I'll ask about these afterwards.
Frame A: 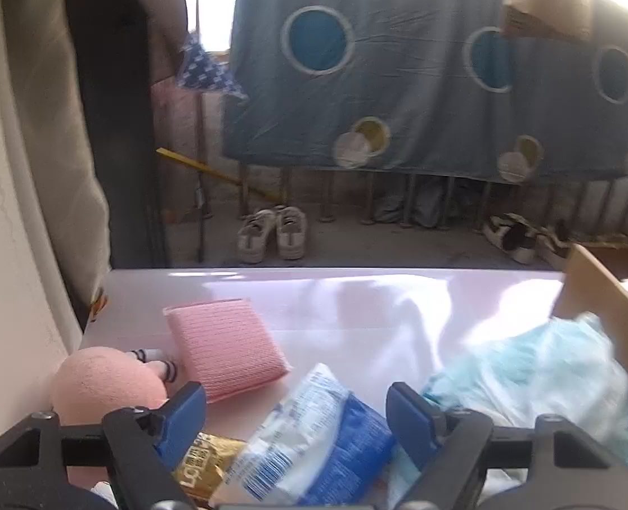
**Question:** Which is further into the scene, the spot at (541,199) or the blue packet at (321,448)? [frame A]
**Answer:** The spot at (541,199)

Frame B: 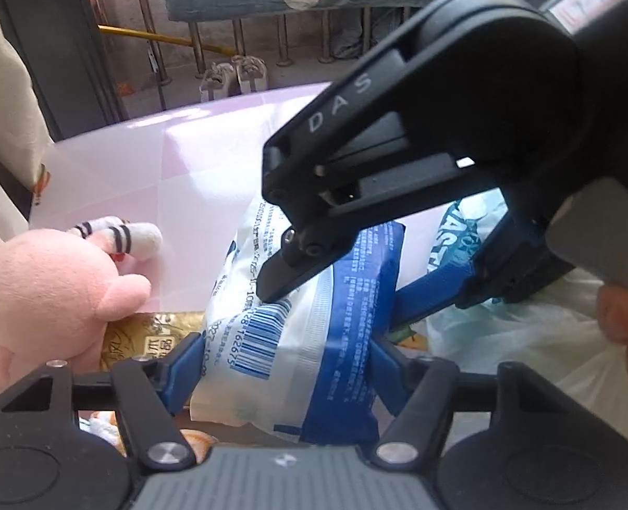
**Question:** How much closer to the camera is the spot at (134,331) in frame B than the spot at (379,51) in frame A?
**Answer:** 1.01m

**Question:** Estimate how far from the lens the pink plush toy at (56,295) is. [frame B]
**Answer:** 0.15m

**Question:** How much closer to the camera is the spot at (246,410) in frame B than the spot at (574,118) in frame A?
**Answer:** 1.10m

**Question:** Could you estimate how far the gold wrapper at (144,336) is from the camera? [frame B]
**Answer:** 0.19m

